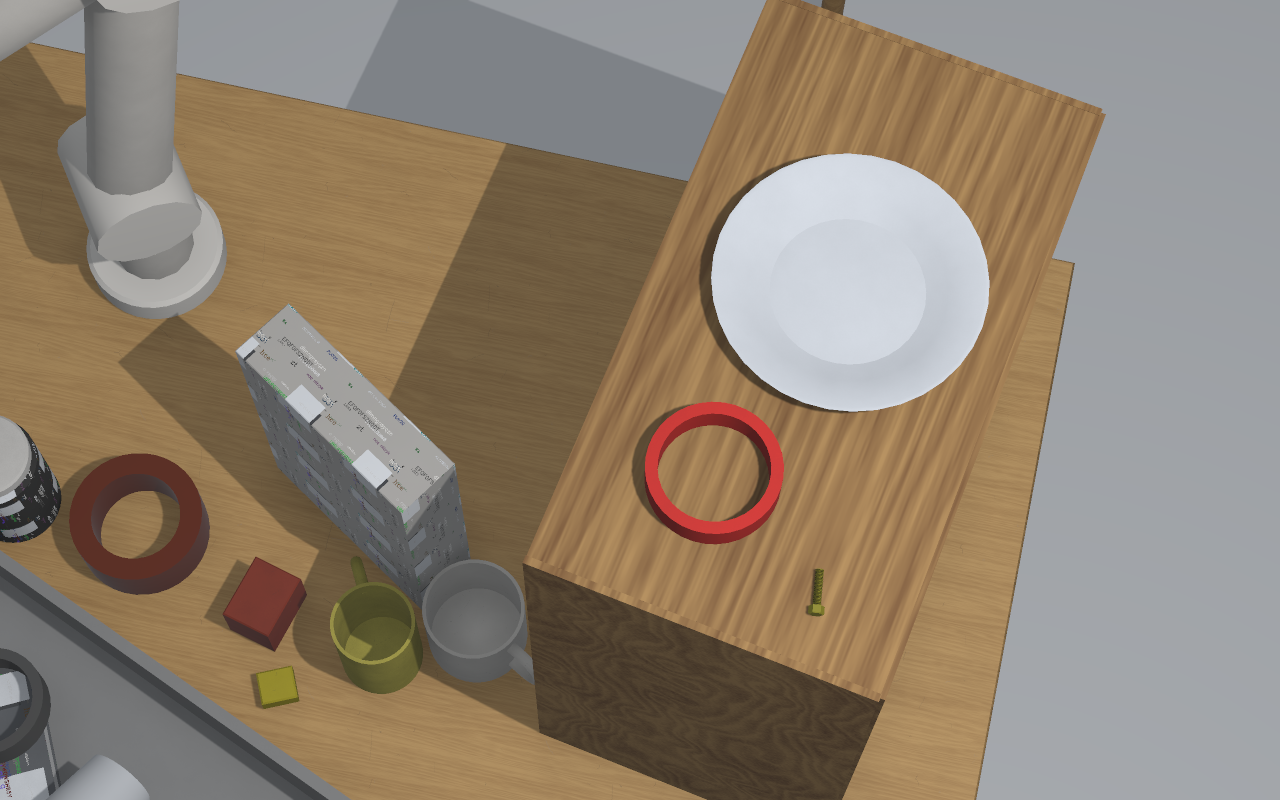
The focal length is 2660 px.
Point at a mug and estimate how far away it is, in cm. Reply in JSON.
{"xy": [477, 622], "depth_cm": 229.3}
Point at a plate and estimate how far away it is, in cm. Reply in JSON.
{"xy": [850, 282], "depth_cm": 184.5}
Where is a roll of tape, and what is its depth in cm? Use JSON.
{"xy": [120, 485], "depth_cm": 230.4}
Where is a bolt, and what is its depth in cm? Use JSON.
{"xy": [817, 594], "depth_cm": 176.6}
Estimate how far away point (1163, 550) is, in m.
3.194
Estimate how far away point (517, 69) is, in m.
3.398
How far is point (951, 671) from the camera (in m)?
2.288
